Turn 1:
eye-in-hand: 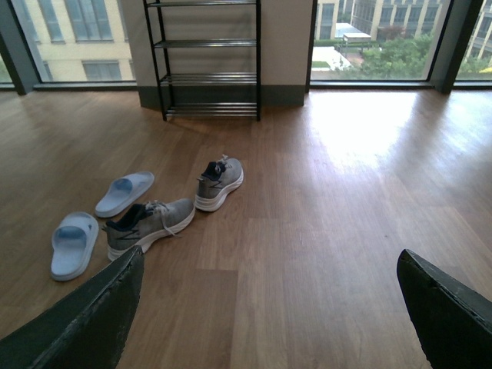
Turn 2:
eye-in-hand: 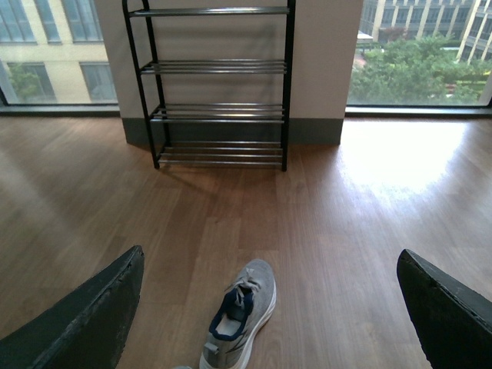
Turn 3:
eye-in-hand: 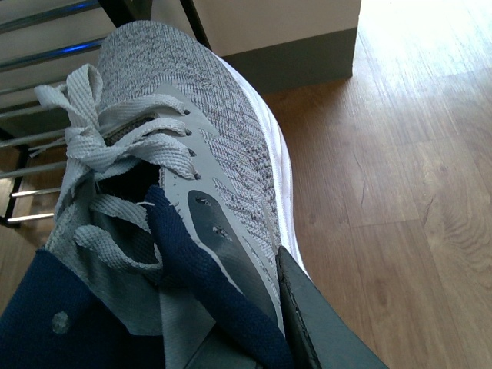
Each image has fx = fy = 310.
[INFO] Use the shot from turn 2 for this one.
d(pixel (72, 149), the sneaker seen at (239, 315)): 112 cm
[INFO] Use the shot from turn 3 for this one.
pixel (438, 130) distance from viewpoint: 58 cm
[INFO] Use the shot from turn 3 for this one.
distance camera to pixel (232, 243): 7 cm
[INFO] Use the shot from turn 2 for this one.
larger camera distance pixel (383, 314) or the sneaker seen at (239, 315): Pixel (383, 314)
